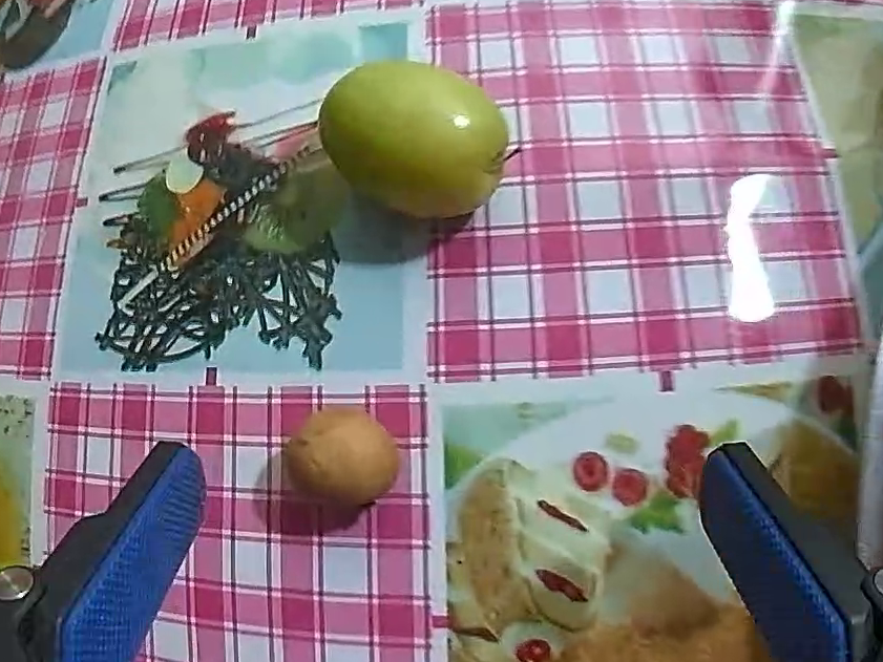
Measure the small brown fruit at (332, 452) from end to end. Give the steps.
Actual span ≈ 2.4 cm
Edges: (301, 425), (382, 495)
Apparent span = √((382 - 301)² + (495 - 425)²) = 107 px
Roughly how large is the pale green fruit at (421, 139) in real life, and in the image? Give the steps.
Actual span ≈ 4.8 cm
Edges: (322, 106), (503, 167)
Apparent span = √((503 - 322)² + (167 - 106)²) = 191 px
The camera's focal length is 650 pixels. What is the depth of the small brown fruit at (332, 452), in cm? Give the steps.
Depth = focal length · actual span / apparent span = 650 · 2.4 / 107 = 14.6 cm
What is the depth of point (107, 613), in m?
0.070
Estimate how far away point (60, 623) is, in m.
0.060
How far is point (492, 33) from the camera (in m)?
0.194
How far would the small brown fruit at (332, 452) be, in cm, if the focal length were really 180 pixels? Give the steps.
Depth = focal length · actual span / apparent span = 180 · 2.4 / 107 = 4.0 cm
